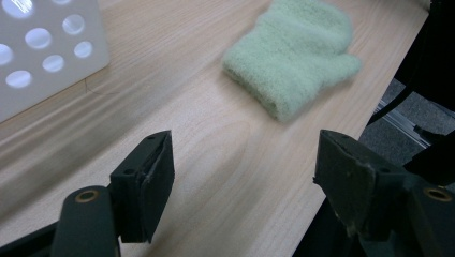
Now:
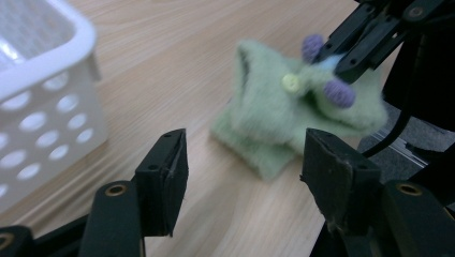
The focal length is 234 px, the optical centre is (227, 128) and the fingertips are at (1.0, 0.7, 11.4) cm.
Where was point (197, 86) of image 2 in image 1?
[210, 21]
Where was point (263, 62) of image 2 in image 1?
out of view
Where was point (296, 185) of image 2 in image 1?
[314, 130]
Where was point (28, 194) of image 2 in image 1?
[21, 110]
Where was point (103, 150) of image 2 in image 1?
[104, 75]
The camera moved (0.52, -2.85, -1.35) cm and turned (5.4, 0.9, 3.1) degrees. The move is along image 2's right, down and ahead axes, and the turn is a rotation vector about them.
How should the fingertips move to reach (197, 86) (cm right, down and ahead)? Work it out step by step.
Same point in image 1: (210, 21)
Lens distortion: small
Without the rotation = (210, 21) rotated by (-5.4, -0.9, -3.1) degrees = (202, 48)
Disparity in y = 48 - 86 = -38 px
Pixels from centre = 48 - 128 = -80 px
Depth = (focal length * move down - pixels from centre * move ahead) / disparity = (234 * (-2.85) - (-80) * (-1.35)) / (-38) = (-666.9 - 108) / (-38) = -774.9 / (-38) = 20.4 cm
Right of the camera = (x - centre x) * depth / focal length = (197 - 227) * 20.4 / 234 = -2.6 cm
Down from the camera = (y - centre y) * depth / focal length = (86 - 128) * 20.4 / 234 = -3.7 cm
From the fingertips = (right, down, depth) - fingertips = (-2.6, -3.7, 20.4) - (1.0, 0.7, 11.4) = (-3.6, -4.4, 9.0) cm
Is that point where the fingertips would close? no
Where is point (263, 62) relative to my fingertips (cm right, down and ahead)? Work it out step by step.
Same point in image 1: out of view, so can't triangulate
Estimated depth: about 13.0 cm
Right of the camera = (x - centre x) * depth / focal length = (263 - 227) * 13.0 / 234 = 2.0 cm
Down from the camera = (y - centre y) * depth / focal length = (62 - 128) * 13.0 / 234 = -3.7 cm
From the fingertips = (right, down, depth) - fingertips = (2.0, -3.7, 13.0) - (1.0, 0.7, 11.4) = (1.0, -4.4, 1.6) cm
Is that point where the fingertips would close? no
